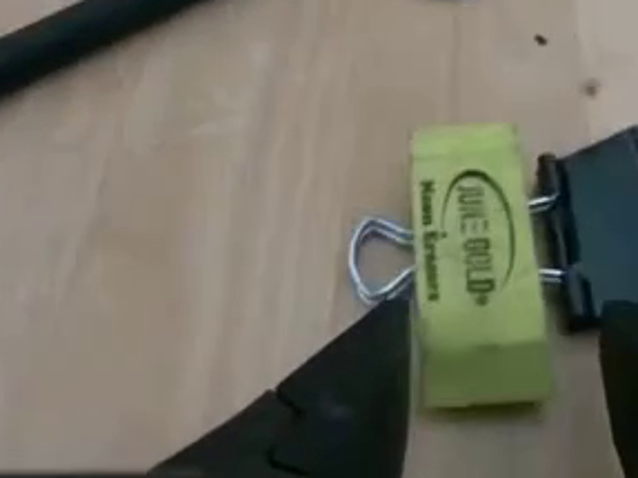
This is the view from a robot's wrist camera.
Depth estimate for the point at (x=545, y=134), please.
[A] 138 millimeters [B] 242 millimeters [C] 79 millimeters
A

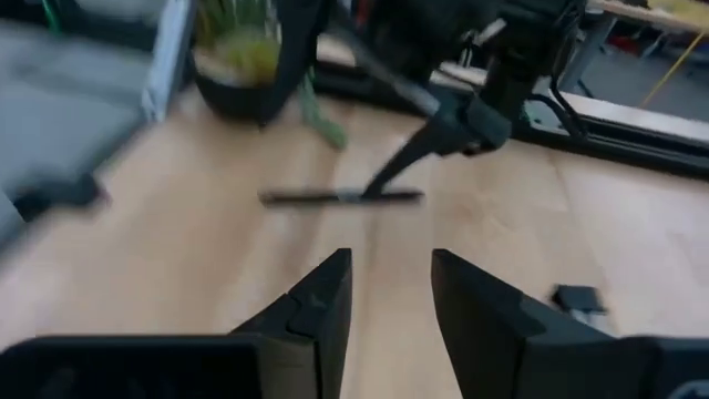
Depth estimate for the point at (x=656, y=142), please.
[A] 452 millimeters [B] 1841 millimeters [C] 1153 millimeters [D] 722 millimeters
A

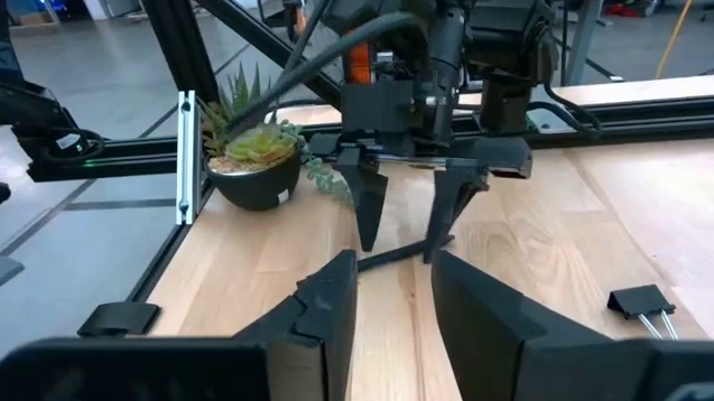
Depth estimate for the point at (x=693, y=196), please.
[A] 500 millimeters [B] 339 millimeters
B

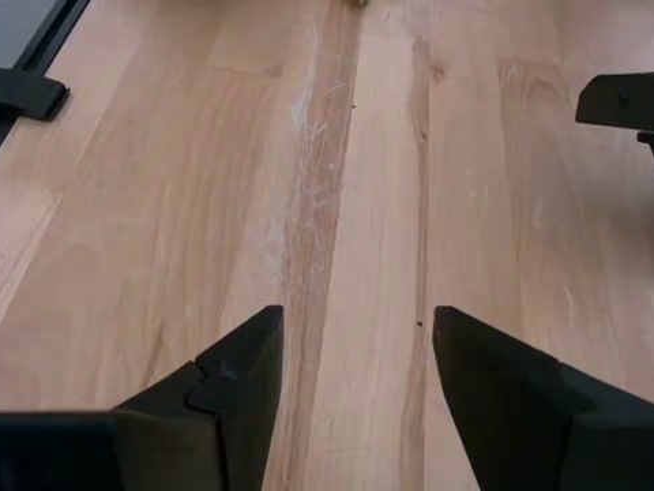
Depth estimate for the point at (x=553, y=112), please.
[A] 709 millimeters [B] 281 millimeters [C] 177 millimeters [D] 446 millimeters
B

